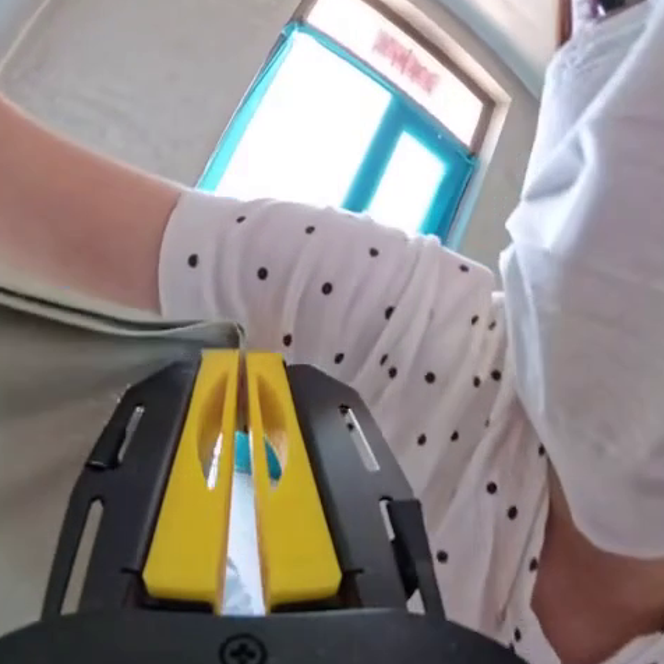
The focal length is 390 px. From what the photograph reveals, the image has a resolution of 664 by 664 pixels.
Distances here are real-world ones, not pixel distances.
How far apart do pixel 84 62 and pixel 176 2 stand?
0.696m

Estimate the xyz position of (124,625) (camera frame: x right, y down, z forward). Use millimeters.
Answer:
(-28, 43, 41)

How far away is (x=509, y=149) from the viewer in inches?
114.18

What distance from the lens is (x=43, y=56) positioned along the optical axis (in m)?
1.579

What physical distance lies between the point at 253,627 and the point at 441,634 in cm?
2.8

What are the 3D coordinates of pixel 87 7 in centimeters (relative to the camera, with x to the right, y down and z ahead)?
(-137.7, -203.4, 159.2)

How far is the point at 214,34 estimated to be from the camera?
197.3 centimetres

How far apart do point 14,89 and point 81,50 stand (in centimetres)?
47.4

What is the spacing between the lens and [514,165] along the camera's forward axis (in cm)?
291.4

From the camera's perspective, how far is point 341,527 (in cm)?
7.0

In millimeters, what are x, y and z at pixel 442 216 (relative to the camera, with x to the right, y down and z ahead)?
(869, -872, 2931)

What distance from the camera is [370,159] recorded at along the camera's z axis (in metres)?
2.652

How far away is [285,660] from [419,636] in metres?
0.020

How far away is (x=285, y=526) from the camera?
2.73 inches

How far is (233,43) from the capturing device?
80.35 inches

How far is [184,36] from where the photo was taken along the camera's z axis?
6.262 feet
